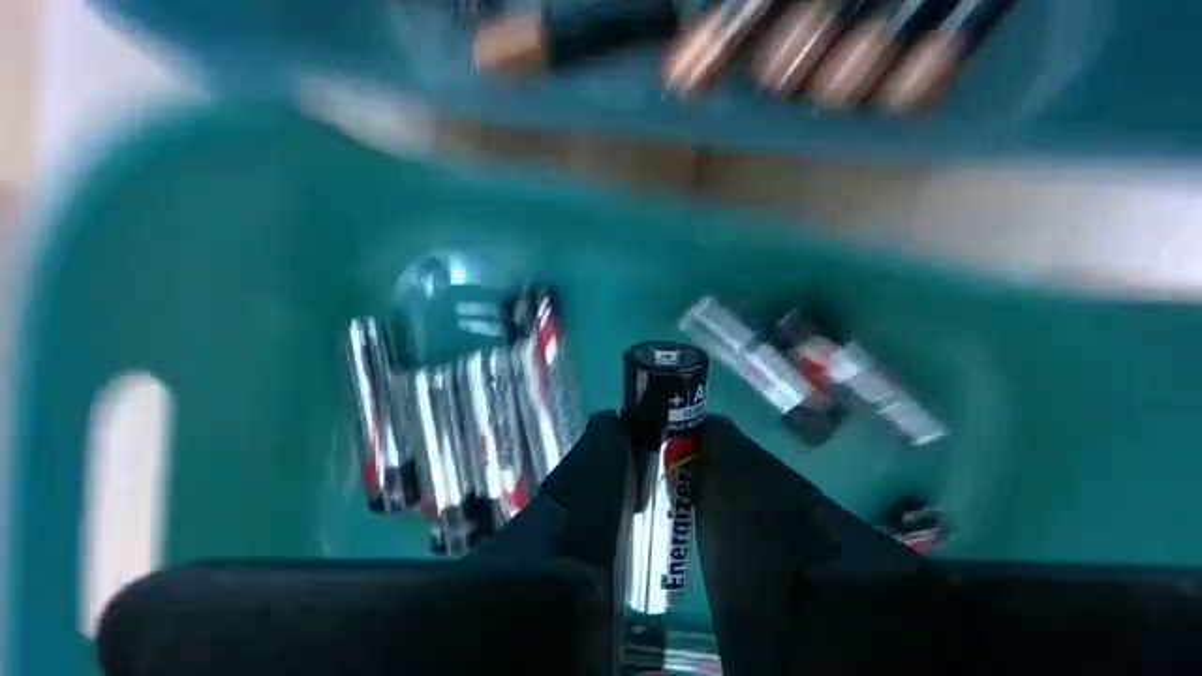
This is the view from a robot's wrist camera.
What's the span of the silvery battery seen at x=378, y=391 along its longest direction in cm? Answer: It's 5.0 centimetres long.
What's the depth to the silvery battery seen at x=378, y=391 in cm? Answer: That's 15.3 centimetres.
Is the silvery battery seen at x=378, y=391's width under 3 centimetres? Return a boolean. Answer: True
